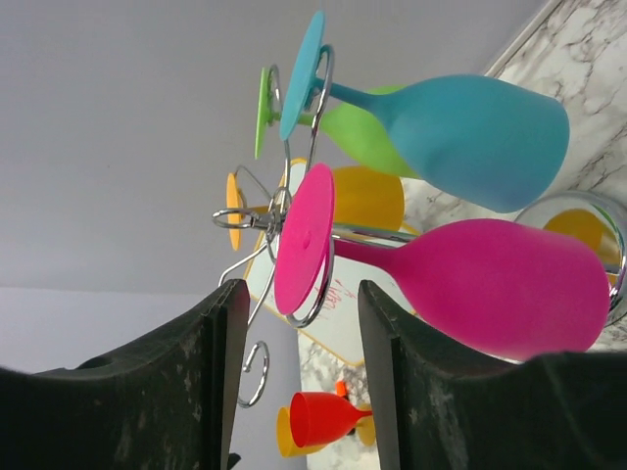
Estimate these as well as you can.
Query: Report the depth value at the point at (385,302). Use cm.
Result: 11.2 cm.
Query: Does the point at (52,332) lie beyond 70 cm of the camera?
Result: Yes.
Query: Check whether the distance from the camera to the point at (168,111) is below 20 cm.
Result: No.
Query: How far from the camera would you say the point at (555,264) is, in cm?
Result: 20.2 cm.
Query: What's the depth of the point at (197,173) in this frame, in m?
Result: 0.649 m.
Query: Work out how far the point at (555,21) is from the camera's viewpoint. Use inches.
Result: 17.8 in.
